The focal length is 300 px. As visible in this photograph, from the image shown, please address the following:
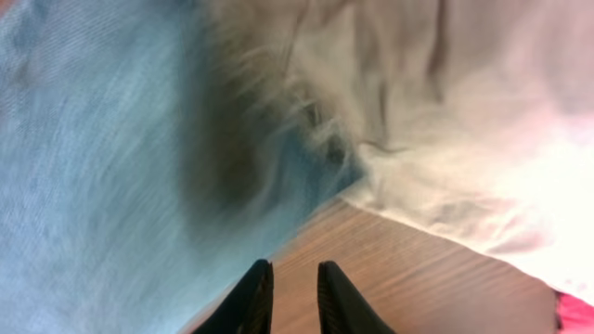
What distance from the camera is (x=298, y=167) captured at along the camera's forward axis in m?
0.14

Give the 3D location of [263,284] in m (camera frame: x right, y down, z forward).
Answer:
(-0.008, 0.031, 0.079)

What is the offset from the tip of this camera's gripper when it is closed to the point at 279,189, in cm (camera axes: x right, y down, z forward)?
(-0.7, -2.3, 4.8)

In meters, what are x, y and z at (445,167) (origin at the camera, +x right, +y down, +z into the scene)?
(0.064, 0.001, 0.128)

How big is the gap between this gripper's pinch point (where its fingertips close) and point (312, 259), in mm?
90

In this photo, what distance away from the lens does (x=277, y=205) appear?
148mm

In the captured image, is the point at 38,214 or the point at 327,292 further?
the point at 38,214

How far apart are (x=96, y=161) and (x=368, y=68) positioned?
4.78 inches

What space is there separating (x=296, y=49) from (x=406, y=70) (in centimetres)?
4.2

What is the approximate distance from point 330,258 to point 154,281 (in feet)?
0.35

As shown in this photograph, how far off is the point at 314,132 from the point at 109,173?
3.73 inches

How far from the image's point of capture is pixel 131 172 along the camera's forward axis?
0.14 m

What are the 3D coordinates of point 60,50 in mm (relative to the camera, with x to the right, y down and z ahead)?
(-82, -40, 105)

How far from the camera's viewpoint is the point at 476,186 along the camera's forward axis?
13.2 cm

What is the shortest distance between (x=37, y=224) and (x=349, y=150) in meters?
0.16

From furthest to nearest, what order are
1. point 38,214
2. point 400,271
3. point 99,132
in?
point 400,271 → point 38,214 → point 99,132

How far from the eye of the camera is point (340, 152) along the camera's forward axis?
128mm

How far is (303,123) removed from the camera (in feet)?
0.40

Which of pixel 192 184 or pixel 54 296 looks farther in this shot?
pixel 54 296

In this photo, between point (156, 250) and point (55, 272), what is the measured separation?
0.07 meters

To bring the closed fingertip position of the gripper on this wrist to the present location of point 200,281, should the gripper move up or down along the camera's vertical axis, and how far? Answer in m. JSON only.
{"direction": "down", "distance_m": 0.034}

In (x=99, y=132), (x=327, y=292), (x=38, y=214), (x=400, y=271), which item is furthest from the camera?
(x=400, y=271)

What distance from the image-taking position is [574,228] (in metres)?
0.14

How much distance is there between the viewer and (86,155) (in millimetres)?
130

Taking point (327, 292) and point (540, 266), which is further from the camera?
point (540, 266)

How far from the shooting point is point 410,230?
0.17 m

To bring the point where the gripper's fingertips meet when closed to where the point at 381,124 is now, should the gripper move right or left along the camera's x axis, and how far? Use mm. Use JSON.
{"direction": "right", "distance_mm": 36}
